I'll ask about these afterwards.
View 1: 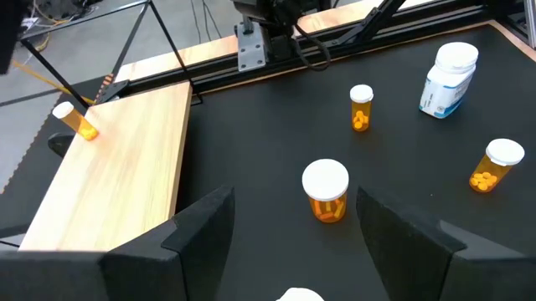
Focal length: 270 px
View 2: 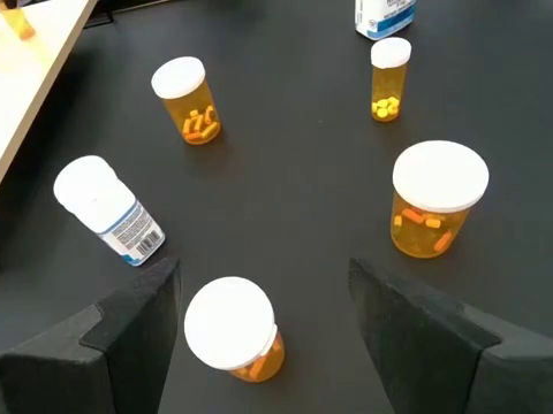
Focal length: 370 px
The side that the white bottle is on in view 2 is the left.
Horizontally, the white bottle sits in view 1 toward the right.
